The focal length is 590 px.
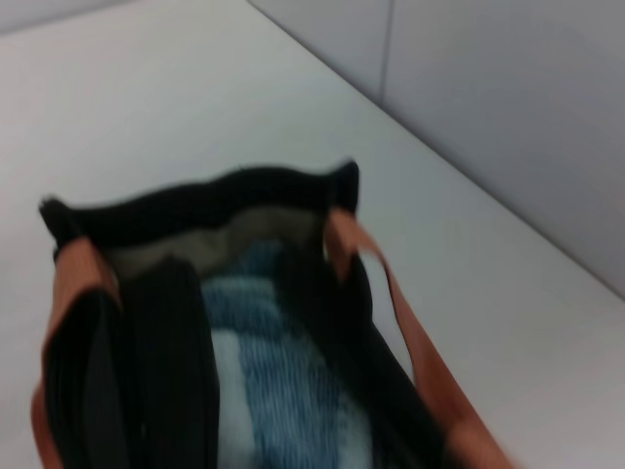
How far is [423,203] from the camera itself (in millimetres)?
562

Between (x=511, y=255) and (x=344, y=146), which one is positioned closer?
(x=511, y=255)

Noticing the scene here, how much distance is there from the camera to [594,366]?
17.43 inches

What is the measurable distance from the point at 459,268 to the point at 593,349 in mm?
118

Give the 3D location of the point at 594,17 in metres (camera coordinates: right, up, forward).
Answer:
(0.189, 0.150, 0.410)

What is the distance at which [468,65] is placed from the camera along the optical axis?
1.755 ft

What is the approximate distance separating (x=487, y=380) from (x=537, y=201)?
186 millimetres

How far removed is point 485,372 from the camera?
1.435ft

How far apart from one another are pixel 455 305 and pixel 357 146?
0.724 ft

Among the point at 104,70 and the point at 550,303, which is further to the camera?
the point at 104,70

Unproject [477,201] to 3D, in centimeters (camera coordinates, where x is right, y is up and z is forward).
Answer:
(15.1, 3.3, 56.5)

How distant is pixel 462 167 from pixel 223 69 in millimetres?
319

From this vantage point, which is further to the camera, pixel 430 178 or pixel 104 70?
pixel 104 70

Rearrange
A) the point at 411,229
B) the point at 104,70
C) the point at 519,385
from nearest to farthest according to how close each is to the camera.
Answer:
the point at 519,385 < the point at 411,229 < the point at 104,70

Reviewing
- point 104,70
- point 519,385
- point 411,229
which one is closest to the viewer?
point 519,385

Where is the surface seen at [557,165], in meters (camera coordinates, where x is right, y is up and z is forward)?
(0.199, 0.059, 0.499)

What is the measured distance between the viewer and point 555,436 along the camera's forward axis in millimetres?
405

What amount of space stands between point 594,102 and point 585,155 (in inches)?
1.81

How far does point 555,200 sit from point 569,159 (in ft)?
0.15

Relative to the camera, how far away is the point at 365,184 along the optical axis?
1.906ft

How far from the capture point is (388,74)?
25.35 inches

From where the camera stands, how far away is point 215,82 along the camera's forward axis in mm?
703

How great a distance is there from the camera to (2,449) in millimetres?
392
